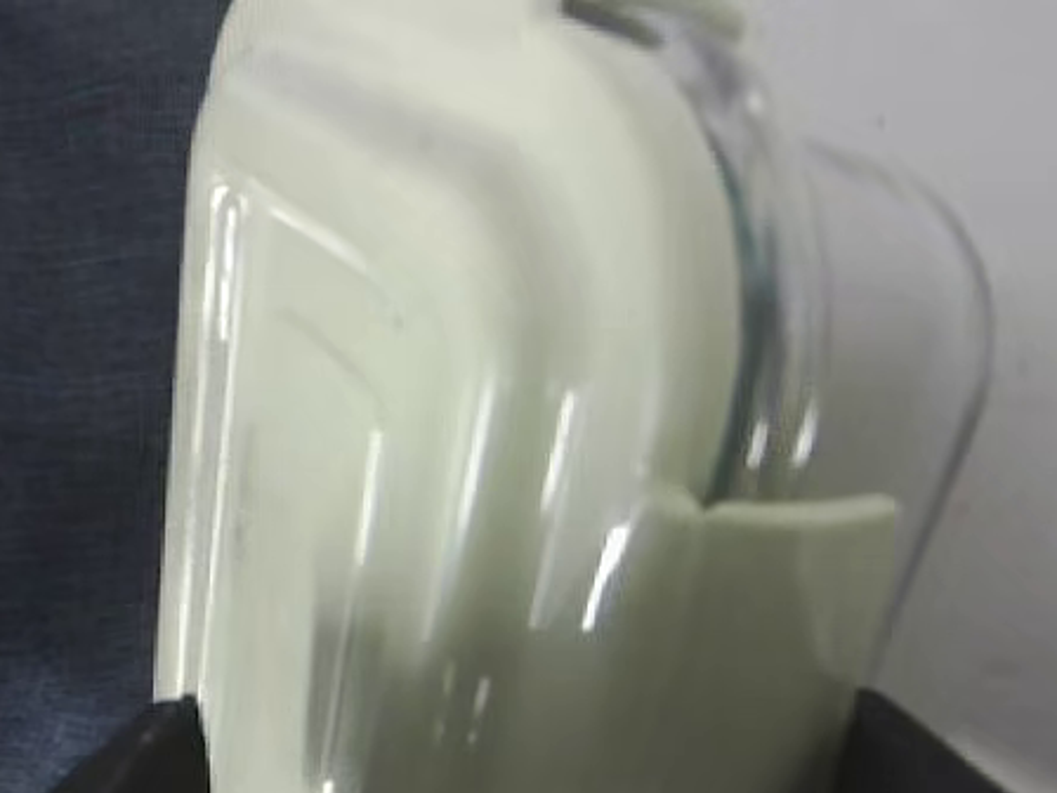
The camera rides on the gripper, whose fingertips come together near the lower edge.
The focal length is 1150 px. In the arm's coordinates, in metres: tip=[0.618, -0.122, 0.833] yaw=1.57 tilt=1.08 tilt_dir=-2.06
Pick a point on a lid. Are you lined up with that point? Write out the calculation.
Lid: at (468, 593)
Where the gripper would land if lowered straight down: (506, 766)
Offset right in the image ≈ 0.012 m (measured parallel to the ground, though from here the point appears left of the landing spot)
Offset up in the image ≈ 0.019 m
Image right, in the arm's axes = (cos(yaw), sin(yaw)) = (cos(1.57), sin(1.57)) = (0.001, 1.000)
Image up, in the arm's axes = (-sin(yaw), cos(yaw)) = (-1.000, 0.001)
Move = offset right × image right + offset up × image up = 0.012 × (0.001, 1.000) + 0.019 × (-1.000, 0.001) = (-0.019, 0.012) m
Target = tip + move = (0.618, -0.122) + (-0.019, 0.012) = (0.599, -0.110) m
Length of the move = √((-0.019)² + 0.012²) = 0.022 m
Lined up (within 0.02 m)? 0.022 ≥ 0.02, so no
